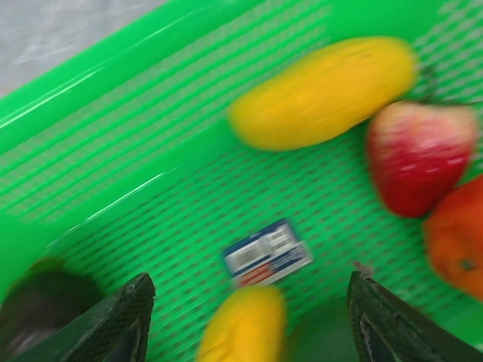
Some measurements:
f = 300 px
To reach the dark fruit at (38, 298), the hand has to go left.
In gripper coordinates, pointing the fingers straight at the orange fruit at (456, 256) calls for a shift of 10.8 cm right and 2.9 cm down.
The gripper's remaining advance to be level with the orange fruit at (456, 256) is 5.1 cm.
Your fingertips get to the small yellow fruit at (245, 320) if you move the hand 0.2 cm left, 6.2 cm down and 3.8 cm forward.
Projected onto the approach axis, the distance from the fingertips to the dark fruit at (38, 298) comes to 4.5 cm.
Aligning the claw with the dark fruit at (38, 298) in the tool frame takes 11.6 cm left and 5.6 cm down.
